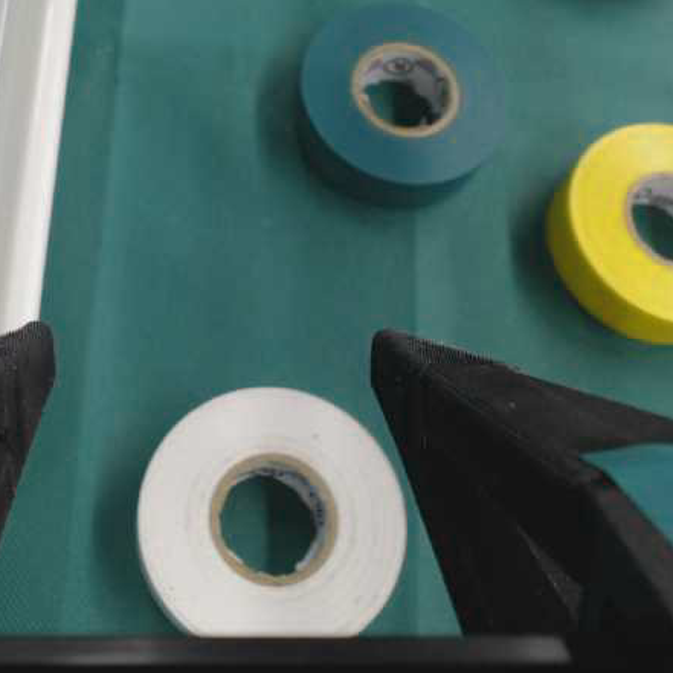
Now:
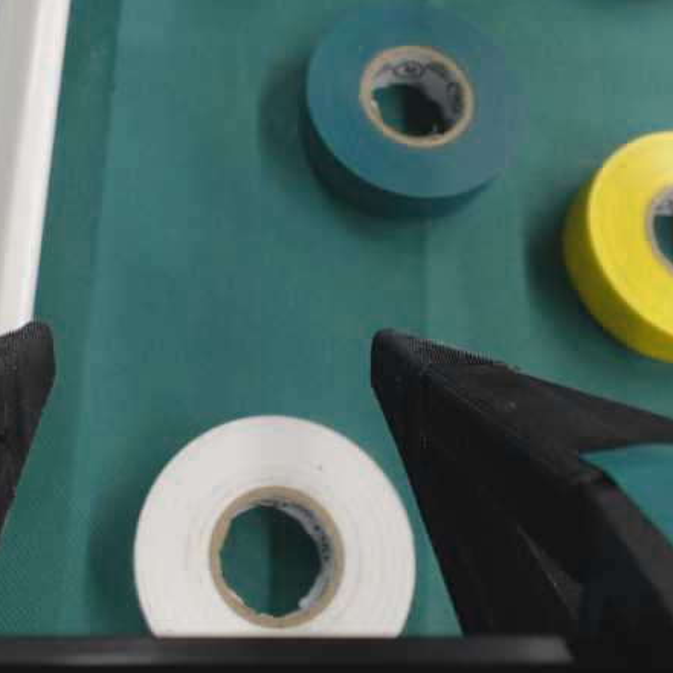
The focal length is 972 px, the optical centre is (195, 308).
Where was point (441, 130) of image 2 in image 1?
[429, 122]
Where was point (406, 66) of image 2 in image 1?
[395, 63]
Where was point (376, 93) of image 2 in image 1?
[367, 88]
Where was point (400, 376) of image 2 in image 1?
on the gripper
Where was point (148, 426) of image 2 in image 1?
[151, 400]
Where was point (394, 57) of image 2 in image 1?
[384, 54]
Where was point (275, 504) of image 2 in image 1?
[272, 473]
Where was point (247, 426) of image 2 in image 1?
[246, 397]
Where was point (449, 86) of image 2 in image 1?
[436, 81]
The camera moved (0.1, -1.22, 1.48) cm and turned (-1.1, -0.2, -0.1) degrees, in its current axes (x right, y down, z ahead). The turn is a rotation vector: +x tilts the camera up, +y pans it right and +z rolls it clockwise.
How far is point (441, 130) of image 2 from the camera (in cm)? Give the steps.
In image 1: (429, 122)
Lens distortion: small
Without the rotation = (429, 122) rotated by (1.1, 0.2, 0.1) degrees = (434, 103)
Disparity in y = 103 − 130 = -27 px
Pixels from centre = 103 − 308 = -205 px
Depth = (focal length × move down − pixels from centre × move ahead) ÷ disparity = (972 × (-1.22) − (-205) × 1.48) ÷ (-27) = (-1185.84 − (-303.4)) ÷ (-27) = -882.44 ÷ (-27) = 32.7 cm
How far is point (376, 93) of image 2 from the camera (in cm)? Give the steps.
In image 1: (367, 88)
Lens distortion: small
Without the rotation = (367, 88) rotated by (1.1, 0.2, 0.1) degrees = (372, 68)
Disparity in y = 68 − 93 = -25 px
Pixels from centre = 68 − 308 = -240 px
Depth = (focal length × move down − pixels from centre × move ahead) ÷ disparity = (972 × (-1.22) − (-240) × 1.48) ÷ (-25) = (-1185.84 − (-355.2)) ÷ (-25) = -830.64 ÷ (-25) = 33.2 cm
